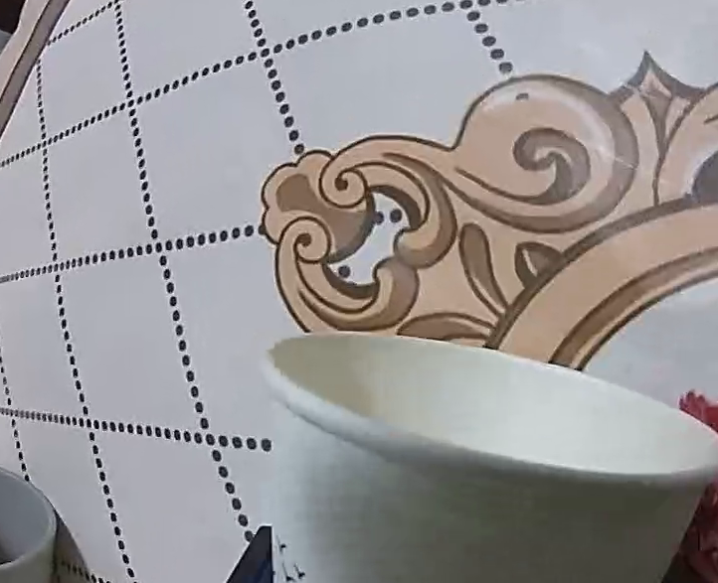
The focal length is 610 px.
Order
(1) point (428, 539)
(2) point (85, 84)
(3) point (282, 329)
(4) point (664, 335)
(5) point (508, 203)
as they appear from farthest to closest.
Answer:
(2) point (85, 84) → (3) point (282, 329) → (5) point (508, 203) → (4) point (664, 335) → (1) point (428, 539)

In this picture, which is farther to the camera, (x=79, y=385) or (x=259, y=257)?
(x=79, y=385)

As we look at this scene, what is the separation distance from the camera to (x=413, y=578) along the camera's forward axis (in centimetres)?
6.7

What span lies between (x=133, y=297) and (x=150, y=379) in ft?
0.091

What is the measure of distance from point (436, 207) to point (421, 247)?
0.033 ft

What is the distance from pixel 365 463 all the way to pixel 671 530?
0.043m

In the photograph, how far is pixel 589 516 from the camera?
0.062 m

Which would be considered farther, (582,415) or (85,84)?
(85,84)

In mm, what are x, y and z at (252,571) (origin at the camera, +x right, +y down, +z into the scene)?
(-20, 47, 96)

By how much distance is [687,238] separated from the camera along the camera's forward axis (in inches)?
4.37

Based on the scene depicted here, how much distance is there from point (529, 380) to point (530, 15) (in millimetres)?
88

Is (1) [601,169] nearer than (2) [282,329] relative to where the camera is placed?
Yes

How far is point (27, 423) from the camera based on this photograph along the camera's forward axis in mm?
218

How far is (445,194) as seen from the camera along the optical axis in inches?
5.47

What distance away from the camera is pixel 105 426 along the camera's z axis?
7.49 inches

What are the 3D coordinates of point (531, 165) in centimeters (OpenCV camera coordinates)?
(3.7, -2.9, 13.0)

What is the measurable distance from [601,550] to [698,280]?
69 mm

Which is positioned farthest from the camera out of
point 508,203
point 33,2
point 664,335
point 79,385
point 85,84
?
point 33,2

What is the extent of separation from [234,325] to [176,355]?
24mm

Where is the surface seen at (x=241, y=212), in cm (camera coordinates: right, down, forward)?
(-3.3, -2.3, 16.9)

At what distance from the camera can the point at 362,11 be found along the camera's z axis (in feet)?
0.523

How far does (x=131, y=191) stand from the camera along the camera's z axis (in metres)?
0.196

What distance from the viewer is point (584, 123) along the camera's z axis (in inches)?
4.92
